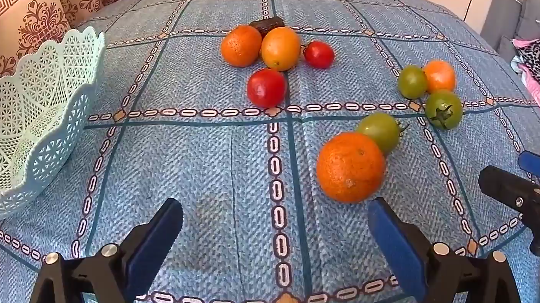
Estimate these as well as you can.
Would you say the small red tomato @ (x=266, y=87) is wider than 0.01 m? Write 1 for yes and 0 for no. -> 1
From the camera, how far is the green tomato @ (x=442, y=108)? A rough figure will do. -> About 15 cm.
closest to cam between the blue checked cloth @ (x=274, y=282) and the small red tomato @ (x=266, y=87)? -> The blue checked cloth.
